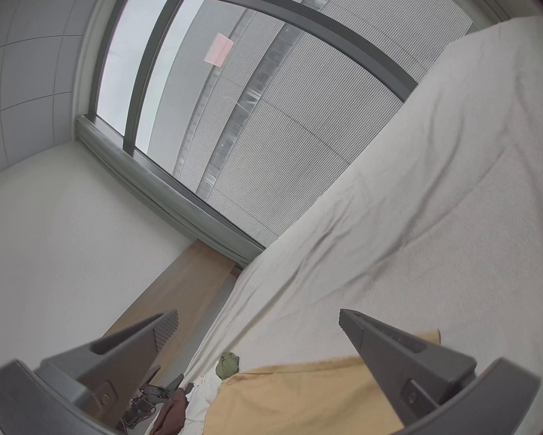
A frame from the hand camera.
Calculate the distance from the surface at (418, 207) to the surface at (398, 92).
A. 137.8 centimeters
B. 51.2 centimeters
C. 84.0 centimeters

C.

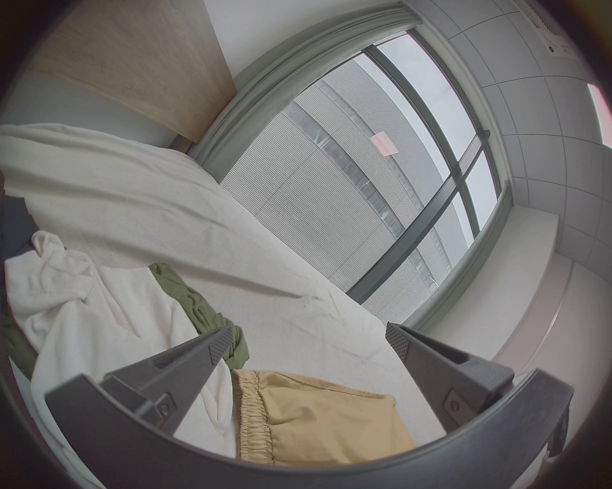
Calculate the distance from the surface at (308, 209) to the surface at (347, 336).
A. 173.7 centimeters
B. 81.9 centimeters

B.

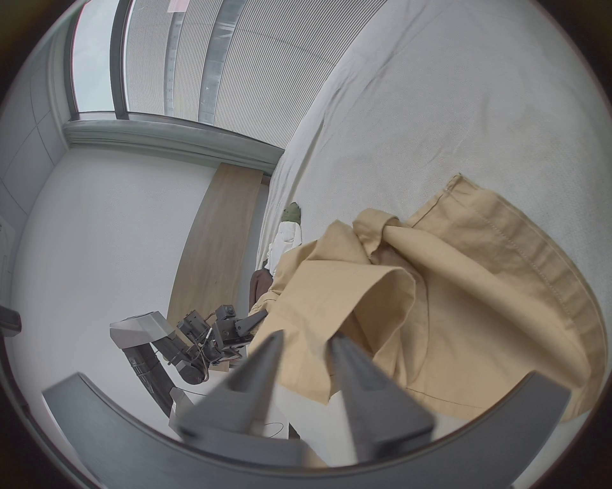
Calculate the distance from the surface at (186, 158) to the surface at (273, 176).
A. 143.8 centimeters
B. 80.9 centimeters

B.

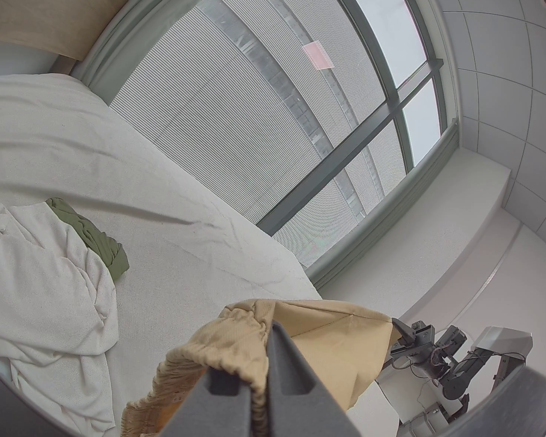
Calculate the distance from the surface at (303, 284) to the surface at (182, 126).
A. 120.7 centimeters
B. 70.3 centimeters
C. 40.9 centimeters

A.

